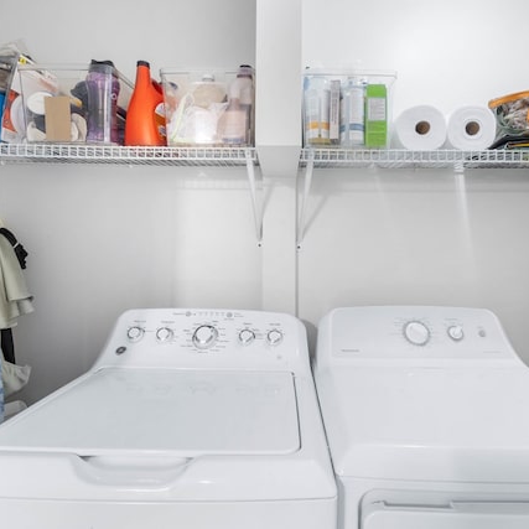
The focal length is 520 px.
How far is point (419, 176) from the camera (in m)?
1.74
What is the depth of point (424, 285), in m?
1.75
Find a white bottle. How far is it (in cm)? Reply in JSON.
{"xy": [239, 109], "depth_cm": 143.1}
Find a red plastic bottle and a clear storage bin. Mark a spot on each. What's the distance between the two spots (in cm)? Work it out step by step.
Red plastic bottle: at (143, 110), depth ≈ 147.6 cm
Clear storage bin: at (58, 104), depth ≈ 139.9 cm
Offset across the image ≈ 20.4 cm
Depth offset = 147.6 - 139.9 = 7.7 cm
Straight-line distance = √(offset across the image² + depth offset²) = √(20.4² + 7.7²) = 21.8 cm
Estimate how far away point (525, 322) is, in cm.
175.2
